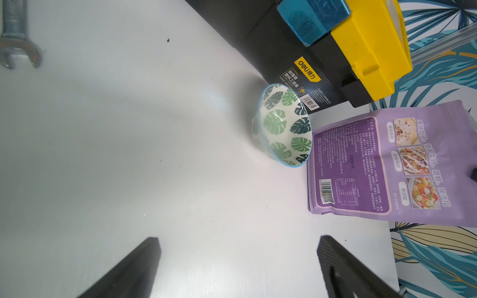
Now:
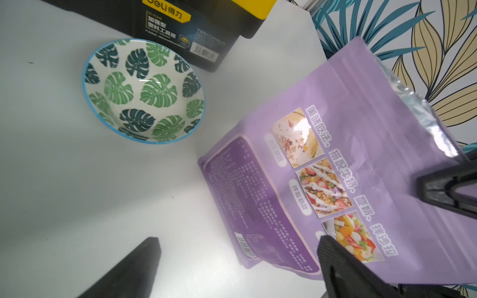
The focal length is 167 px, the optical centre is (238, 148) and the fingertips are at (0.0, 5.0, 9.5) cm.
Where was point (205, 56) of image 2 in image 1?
[307, 105]
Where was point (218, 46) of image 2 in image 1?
[324, 102]
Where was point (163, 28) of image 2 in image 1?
[293, 79]
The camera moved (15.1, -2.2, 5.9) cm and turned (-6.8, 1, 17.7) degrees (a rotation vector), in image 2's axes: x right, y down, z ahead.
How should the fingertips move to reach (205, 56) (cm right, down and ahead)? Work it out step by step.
Match in image 1: (307, 105)
Lens distortion: small
Without the rotation = (307, 105) rotated by (6.8, -1, -17.7) degrees = (287, 64)
Shift in x = 287 − 205 = 82 px
Pixels from centre = 287 − 238 = 49 px
Depth = (focal length × move right − pixels from centre × move ahead) ÷ shift = (167 × 15.1 − 49 × 5.9) ÷ 82 = (2521.7 − 289.1) ÷ 82 = 2232.6 ÷ 82 = 27.2 cm
Right of the camera ≈ -5.3 cm
Down from the camera ≈ -14.0 cm
From the fingertips = (right, down, depth) − fingertips = (-5.3, -14.0, 27.2) − (0.0, 5.0, 9.5) = (-5.3, -19.0, 17.7) cm
Would the fingertips close on that exact spot? no
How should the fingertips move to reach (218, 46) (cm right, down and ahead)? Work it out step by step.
Match in image 1: (324, 102)
Lens distortion: small
Without the rotation = (324, 102) rotated by (6.8, -1, -17.7) degrees = (303, 56)
Shift in x = 303 − 218 = 85 px
Pixels from centre = 303 − 238 = 65 px
Depth = (focal length × move right − pixels from centre × move ahead) ÷ shift = (167 × 15.1 − 65 × 5.9) ÷ 85 = (2521.7 − 383.5) ÷ 85 = 2138.2 ÷ 85 = 25.2 cm
Right of the camera ≈ -2.9 cm
Down from the camera ≈ -14.4 cm
From the fingertips = (right, down, depth) − fingertips = (-2.9, -14.4, 25.2) − (0.0, 5.0, 9.5) = (-2.9, -19.4, 15.7) cm
Would the fingertips close on that exact spot? no
